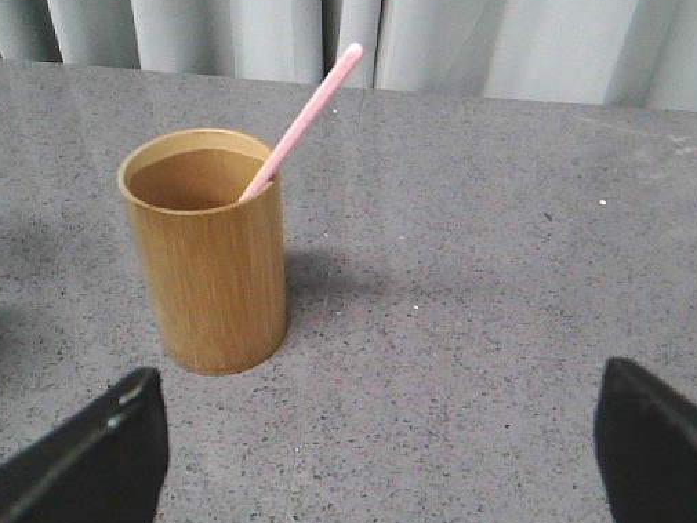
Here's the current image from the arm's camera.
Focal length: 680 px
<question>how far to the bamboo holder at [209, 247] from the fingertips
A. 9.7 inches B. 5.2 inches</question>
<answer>A</answer>
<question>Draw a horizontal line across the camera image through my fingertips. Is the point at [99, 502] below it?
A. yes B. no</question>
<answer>A</answer>
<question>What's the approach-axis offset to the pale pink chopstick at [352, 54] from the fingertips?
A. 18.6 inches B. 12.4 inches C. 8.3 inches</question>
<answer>C</answer>
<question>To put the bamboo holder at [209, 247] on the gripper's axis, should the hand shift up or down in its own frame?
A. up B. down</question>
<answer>B</answer>
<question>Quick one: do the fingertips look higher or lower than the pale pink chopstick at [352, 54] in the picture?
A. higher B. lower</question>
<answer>B</answer>
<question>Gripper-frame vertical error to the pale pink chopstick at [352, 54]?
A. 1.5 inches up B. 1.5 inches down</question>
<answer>A</answer>
